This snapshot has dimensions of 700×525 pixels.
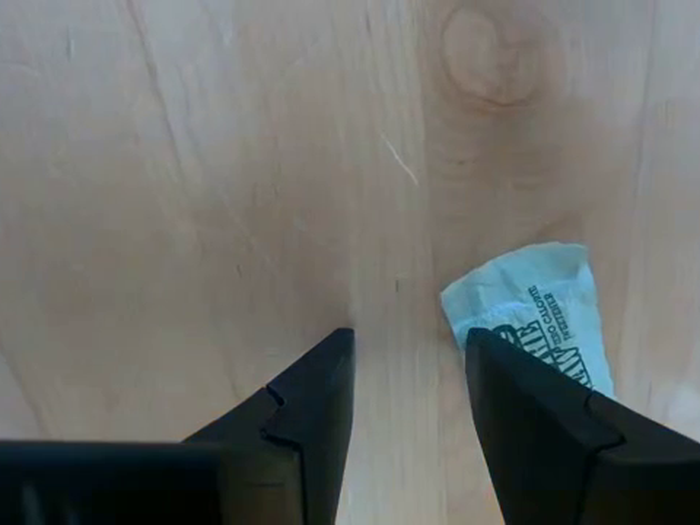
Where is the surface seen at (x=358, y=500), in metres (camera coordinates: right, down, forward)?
(0.002, 0.062, 0.121)

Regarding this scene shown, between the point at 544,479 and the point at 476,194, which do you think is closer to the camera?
the point at 544,479

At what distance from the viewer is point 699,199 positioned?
0.332ft

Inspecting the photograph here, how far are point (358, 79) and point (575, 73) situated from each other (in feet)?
0.137

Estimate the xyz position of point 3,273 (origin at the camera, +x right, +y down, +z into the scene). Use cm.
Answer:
(-6.7, 0.2, 9.1)

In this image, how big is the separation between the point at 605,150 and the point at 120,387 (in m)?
0.114

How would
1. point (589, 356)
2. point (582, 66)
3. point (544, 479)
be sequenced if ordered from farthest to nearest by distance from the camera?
1. point (589, 356)
2. point (582, 66)
3. point (544, 479)

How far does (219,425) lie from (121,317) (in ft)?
0.151

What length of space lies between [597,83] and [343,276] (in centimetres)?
6.2

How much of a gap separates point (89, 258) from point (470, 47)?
0.082 metres

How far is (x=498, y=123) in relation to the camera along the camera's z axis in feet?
0.298

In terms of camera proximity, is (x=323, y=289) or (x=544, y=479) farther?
(x=323, y=289)

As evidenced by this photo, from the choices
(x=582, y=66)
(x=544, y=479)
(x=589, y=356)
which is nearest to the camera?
(x=544, y=479)

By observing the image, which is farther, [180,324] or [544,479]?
[180,324]

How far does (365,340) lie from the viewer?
105mm

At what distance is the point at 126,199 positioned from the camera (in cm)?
8.9

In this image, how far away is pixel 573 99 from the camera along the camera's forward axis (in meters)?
0.091

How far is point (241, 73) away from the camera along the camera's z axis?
83 mm

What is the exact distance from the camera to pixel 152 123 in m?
0.084

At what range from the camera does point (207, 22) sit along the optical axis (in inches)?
3.14

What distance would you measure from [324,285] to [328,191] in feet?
0.065

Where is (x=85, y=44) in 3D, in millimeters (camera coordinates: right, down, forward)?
(-44, -37, 79)

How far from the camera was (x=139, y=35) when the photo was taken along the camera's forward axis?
7.9cm
